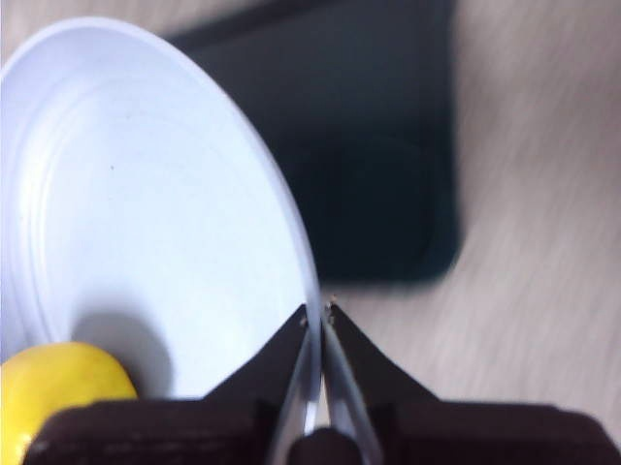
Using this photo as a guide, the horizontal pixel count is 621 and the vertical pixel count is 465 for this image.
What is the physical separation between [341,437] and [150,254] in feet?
0.419

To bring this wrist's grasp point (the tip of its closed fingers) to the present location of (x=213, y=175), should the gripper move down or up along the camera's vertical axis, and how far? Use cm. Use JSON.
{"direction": "up", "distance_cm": 4.5}

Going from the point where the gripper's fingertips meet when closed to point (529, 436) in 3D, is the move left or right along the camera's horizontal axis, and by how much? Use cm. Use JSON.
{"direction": "right", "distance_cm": 2.6}

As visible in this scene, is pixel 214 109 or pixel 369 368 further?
pixel 214 109

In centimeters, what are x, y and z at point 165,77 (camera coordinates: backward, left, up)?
(-14.8, 5.1, 5.2)

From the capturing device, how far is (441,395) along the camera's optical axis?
8.73 inches

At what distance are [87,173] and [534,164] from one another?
0.194m

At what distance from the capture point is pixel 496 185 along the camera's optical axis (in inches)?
8.11

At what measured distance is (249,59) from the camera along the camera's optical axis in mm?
262

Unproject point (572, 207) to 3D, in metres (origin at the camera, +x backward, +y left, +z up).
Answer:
(-0.192, -0.111, 0.010)

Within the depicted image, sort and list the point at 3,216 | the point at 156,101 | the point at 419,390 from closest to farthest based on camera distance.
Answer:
1. the point at 419,390
2. the point at 156,101
3. the point at 3,216

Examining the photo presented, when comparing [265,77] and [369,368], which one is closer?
[369,368]

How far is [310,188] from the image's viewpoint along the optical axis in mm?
247

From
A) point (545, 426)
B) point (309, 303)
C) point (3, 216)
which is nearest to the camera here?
point (545, 426)

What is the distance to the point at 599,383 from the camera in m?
0.189

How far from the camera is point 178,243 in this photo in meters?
0.167

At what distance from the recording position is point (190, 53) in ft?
0.933

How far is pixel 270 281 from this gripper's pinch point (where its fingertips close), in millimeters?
23

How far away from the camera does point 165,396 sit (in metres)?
0.185

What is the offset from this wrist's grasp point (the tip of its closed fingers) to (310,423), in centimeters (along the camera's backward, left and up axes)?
(1.4, 0.2, -2.7)

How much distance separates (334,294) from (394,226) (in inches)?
2.16

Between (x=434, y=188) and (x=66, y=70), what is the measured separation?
16.2 centimetres

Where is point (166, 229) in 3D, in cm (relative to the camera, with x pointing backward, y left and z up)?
(-16.9, 5.8, 0.1)

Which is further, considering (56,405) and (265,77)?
(265,77)

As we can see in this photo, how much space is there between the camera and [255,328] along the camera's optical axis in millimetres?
155

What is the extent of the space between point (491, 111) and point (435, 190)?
0.145 feet

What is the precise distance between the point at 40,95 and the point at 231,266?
4.08 inches
